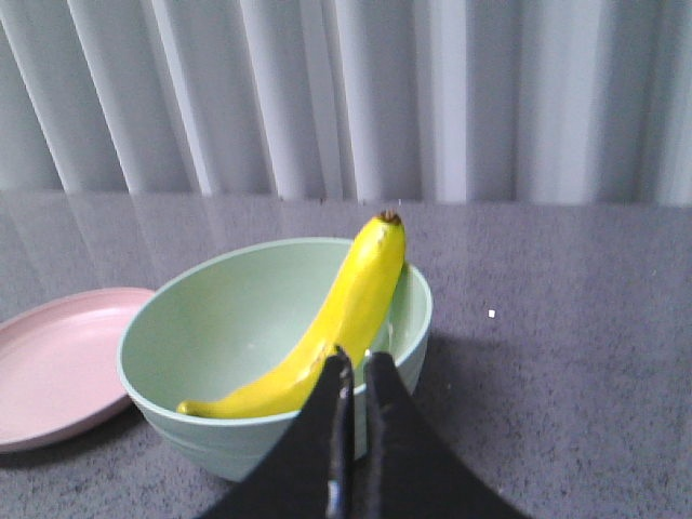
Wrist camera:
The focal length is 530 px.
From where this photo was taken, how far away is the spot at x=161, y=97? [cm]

82.2 centimeters or so.

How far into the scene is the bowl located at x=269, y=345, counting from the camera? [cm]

I'd say 42.9 centimeters.

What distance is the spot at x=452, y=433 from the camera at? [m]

I'd say 0.358 meters.

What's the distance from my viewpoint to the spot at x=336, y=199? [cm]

80.5 centimeters, roughly.

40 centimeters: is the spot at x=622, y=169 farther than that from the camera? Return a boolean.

True

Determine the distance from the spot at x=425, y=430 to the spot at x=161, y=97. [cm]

I'd say 84.1 centimeters.

